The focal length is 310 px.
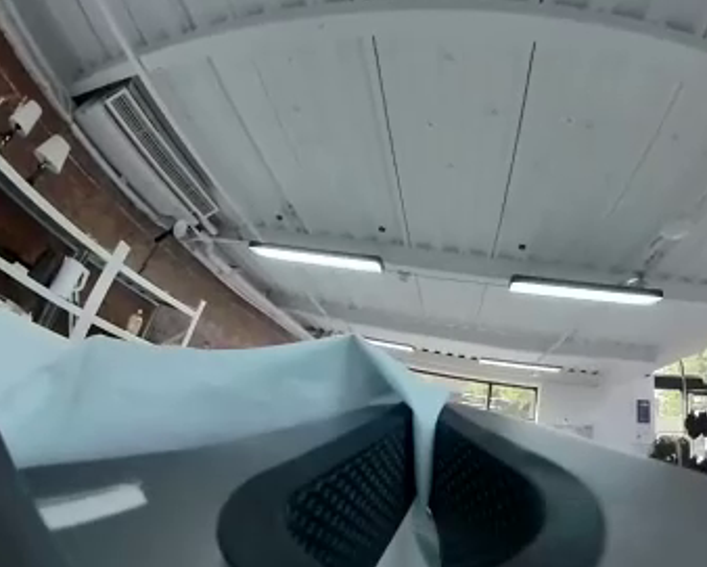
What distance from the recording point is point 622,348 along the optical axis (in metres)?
3.396

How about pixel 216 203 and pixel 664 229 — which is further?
pixel 216 203

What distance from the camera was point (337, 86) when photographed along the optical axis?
154.4cm

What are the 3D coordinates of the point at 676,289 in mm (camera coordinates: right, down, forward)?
(2759, 124, 1863)

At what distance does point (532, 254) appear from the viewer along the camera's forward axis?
7.504ft

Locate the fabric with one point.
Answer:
(160, 369)

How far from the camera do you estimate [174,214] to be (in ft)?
9.541

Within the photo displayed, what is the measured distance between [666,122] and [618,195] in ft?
1.905

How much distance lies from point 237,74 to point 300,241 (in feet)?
5.532

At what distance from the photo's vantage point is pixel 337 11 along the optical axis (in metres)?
1.031

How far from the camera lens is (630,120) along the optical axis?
3.441 feet

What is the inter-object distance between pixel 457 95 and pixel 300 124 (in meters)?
1.001

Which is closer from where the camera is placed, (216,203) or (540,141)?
(540,141)

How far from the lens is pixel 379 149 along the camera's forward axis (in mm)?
1859

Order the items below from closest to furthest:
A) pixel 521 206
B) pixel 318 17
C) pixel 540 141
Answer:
1. pixel 318 17
2. pixel 540 141
3. pixel 521 206

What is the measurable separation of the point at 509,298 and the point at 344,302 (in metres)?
2.376

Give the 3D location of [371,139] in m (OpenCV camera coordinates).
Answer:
(0.084, -0.870, 1.803)

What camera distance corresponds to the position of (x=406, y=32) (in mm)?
986
